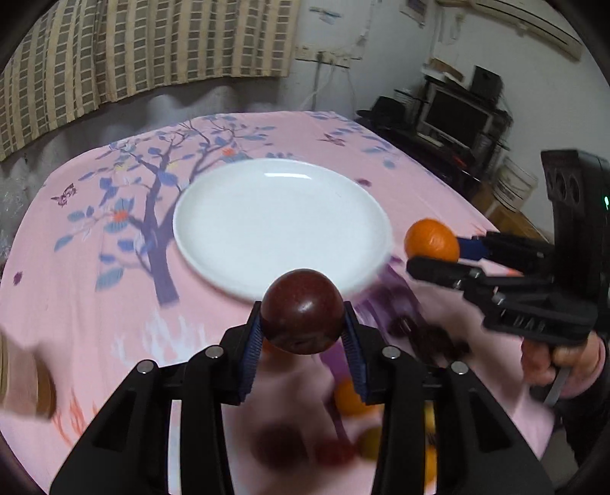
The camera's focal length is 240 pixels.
Measured from the camera, is the dark red plum at (303, 310) farther than the white plate at (236, 244)? No
From the camera's point of view, is the spot at pixel (177, 395) or the monitor at (453, 114) farther away? Tell me briefly. The monitor at (453, 114) sits farther back.
What depth would a depth sensor at the camera report for the spot at pixel (158, 166)? Tell me briefly. Its depth is about 34.7cm.
